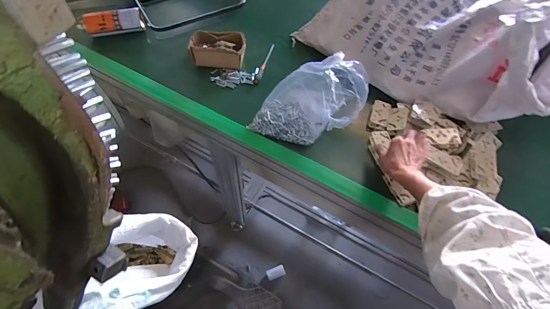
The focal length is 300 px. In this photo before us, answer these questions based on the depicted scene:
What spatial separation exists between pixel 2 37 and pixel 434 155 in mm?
711

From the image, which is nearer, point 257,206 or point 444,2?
point 444,2

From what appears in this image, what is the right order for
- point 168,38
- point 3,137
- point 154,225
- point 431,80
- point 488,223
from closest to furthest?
point 3,137 → point 488,223 → point 154,225 → point 431,80 → point 168,38

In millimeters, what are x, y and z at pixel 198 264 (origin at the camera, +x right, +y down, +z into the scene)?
(-305, 440, 1178)

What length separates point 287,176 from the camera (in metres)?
0.76

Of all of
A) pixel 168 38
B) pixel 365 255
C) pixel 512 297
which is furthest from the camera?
pixel 365 255

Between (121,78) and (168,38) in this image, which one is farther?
(168,38)

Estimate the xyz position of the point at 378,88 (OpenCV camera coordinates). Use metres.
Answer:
(0.273, -0.176, 0.797)

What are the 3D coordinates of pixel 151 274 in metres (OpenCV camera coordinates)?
(-0.226, 0.218, 0.533)

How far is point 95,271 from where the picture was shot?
229mm

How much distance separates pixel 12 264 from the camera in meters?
0.16

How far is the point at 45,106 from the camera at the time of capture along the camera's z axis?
13.8 cm

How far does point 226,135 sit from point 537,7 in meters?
0.79

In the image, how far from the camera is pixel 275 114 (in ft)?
2.43

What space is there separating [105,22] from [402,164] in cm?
90.3

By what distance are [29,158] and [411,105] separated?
0.78 meters

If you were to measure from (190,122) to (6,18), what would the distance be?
73.4 centimetres

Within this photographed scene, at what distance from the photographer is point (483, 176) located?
2.180 ft

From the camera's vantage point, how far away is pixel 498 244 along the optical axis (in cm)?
32.4

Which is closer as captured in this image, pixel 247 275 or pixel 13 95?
pixel 13 95

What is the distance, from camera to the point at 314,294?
137.9 centimetres

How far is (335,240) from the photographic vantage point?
1364 mm

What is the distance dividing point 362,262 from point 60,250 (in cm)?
128.2
